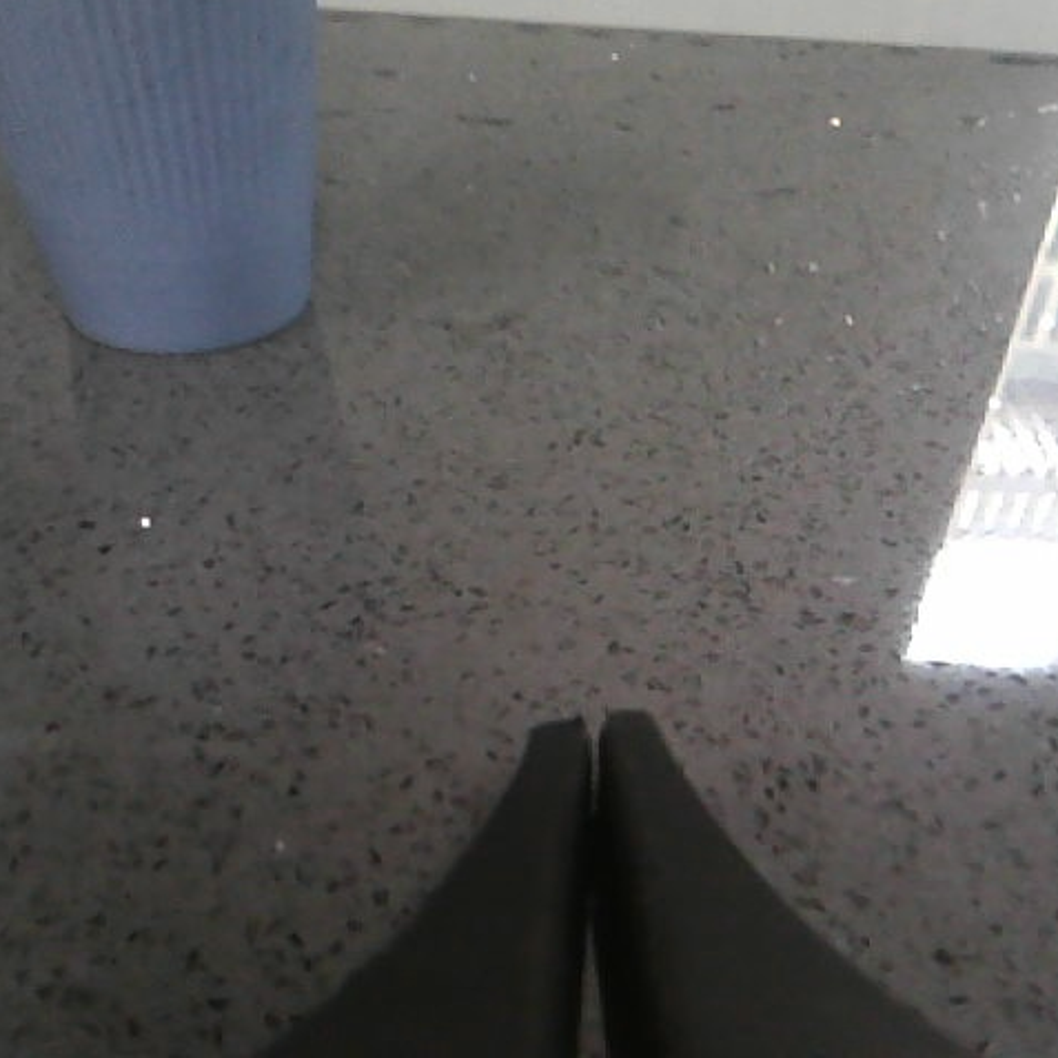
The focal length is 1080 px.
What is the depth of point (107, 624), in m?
0.18
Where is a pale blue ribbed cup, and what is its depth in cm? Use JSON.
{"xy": [147, 114], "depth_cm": 20.8}
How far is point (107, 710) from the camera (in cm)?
16.4
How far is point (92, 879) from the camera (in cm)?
14.2
